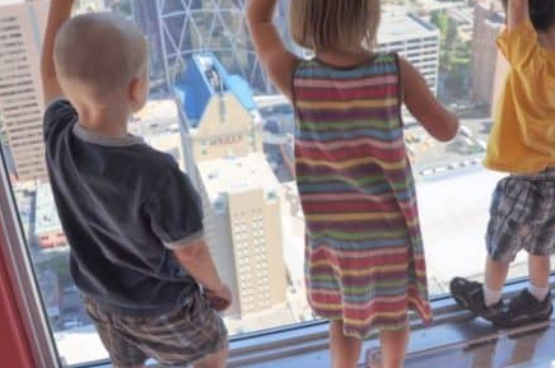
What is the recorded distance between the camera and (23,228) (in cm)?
195

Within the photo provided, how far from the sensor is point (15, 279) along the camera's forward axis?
1897mm

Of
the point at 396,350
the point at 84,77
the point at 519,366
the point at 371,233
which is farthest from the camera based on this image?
the point at 519,366

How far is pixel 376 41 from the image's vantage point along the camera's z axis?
1.39m

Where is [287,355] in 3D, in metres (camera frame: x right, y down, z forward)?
(0.03, 0.50, 2.17)

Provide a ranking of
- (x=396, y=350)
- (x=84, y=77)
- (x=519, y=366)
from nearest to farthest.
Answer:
1. (x=84, y=77)
2. (x=396, y=350)
3. (x=519, y=366)

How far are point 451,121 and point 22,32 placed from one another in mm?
1008

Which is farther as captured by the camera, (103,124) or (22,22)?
(22,22)

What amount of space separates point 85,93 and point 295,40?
1.28 feet

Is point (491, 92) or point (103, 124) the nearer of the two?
point (103, 124)

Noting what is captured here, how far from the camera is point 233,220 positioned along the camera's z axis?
2077 millimetres

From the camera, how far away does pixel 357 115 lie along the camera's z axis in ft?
4.57

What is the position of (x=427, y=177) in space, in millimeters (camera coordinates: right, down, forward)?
(443, -19, 2187)

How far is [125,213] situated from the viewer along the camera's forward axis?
1.31 metres

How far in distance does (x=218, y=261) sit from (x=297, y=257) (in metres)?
0.23

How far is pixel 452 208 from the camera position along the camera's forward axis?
226cm

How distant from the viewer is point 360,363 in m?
2.09

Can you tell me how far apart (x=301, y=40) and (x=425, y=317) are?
0.66 meters

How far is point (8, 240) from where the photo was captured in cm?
186

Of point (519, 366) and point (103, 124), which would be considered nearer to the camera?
point (103, 124)

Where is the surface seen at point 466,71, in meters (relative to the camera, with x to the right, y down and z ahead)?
(0.53, -0.31, 2.06)

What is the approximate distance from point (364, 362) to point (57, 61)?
125cm

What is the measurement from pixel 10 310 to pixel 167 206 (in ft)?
2.66
